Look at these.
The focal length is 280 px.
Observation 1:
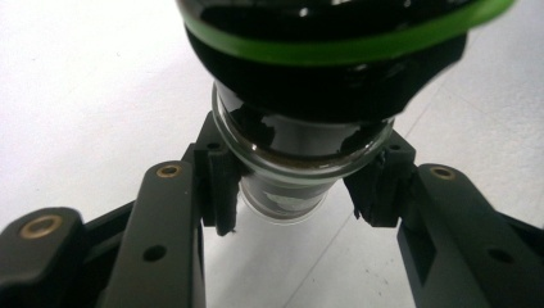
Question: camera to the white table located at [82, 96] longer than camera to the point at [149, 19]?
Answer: No

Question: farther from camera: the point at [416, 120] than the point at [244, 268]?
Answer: Yes

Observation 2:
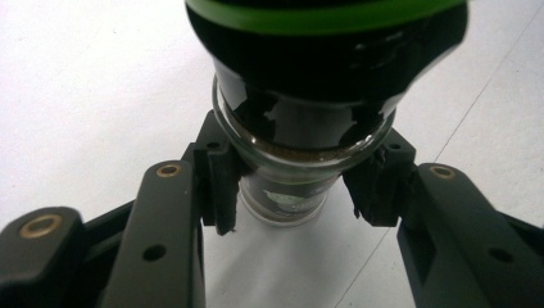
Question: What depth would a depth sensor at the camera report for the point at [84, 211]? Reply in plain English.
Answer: In camera coordinates, the point at [84, 211] has a depth of 5.1 in.

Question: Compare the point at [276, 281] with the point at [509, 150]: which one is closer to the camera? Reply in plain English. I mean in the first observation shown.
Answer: The point at [276, 281] and the point at [509, 150] differ in depth, and the closer of them is the point at [276, 281].

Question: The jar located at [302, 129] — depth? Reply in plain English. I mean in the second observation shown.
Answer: The range from the camera to the jar located at [302, 129] is 1.8 in.

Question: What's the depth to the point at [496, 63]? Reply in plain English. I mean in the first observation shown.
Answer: Looking through the camera, the point at [496, 63] is about 9.1 in away.

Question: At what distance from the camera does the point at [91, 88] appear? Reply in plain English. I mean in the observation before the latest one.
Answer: From the lens, the point at [91, 88] is about 7.4 in away.

